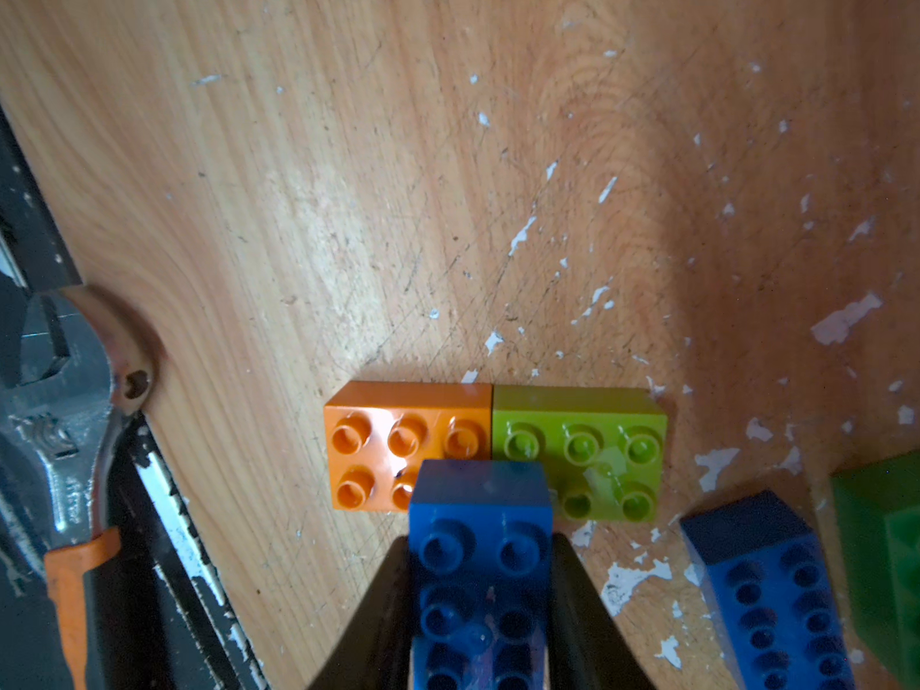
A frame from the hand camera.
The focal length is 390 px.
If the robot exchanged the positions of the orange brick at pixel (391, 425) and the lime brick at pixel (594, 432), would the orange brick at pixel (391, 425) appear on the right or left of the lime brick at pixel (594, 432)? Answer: right
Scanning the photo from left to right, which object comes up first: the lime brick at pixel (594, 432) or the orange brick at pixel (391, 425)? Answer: the orange brick
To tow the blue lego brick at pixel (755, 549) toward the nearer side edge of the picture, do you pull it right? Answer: yes
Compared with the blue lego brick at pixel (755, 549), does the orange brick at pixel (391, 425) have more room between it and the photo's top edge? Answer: no
